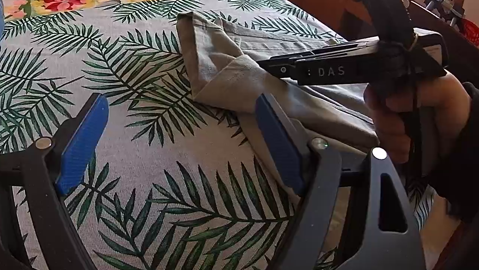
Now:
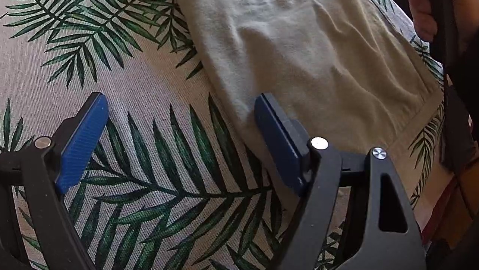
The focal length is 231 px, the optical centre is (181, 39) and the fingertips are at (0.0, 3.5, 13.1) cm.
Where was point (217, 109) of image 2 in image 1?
[259, 165]
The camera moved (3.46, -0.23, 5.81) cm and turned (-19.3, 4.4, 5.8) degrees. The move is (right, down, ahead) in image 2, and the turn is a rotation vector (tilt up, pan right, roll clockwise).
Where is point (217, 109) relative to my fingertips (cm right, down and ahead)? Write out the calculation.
Match in image 1: (259, 165)
Lens distortion: too large to triangulate
Estimated depth ≈ 11.8 cm
Right of the camera = (x − centre x) × depth ÷ focal length = (217 − 181) × 11.8 ÷ 231 = 1.8 cm
Down from the camera = (y − centre y) × depth ÷ focal length = (109 − 39) × 11.8 ÷ 231 = 3.6 cm
Offset = (right, down, depth) − fingertips = (1.8, 3.6, 11.8) − (0.0, 3.5, 13.1) = (1.8, 0.1, -1.3) cm
Between the fingers? yes
